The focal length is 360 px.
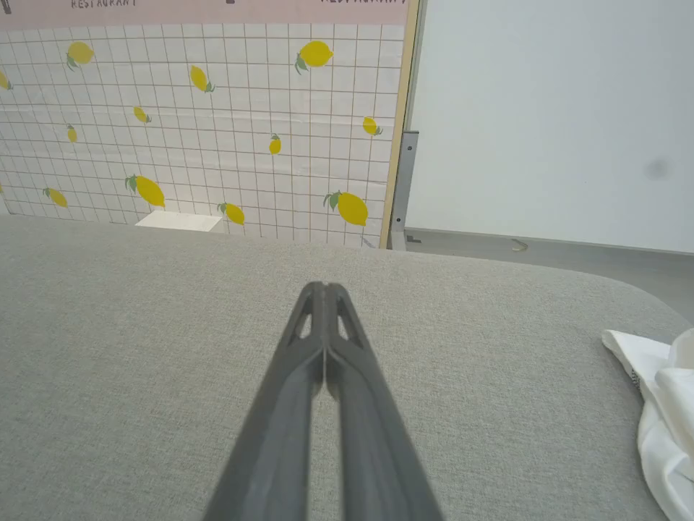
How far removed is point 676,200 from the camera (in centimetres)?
102.7

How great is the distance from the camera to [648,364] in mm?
286

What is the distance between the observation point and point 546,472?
0.728 feet

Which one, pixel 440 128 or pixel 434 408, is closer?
pixel 434 408

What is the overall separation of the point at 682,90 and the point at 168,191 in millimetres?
1343

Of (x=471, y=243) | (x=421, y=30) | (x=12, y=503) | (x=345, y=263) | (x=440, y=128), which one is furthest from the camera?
(x=471, y=243)

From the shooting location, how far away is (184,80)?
0.82 m

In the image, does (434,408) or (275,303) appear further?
(275,303)

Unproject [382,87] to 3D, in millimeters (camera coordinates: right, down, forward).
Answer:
(77, -381, 792)

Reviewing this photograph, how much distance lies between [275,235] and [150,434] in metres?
0.82

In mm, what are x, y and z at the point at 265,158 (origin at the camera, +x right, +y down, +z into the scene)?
(-208, -262, 900)

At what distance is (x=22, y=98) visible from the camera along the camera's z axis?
2.867 feet

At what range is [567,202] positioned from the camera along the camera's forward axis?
106.5 cm

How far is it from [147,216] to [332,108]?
2.002 ft

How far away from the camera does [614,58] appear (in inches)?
34.43

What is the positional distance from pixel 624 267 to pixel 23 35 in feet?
5.95

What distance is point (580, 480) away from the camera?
0.22 meters
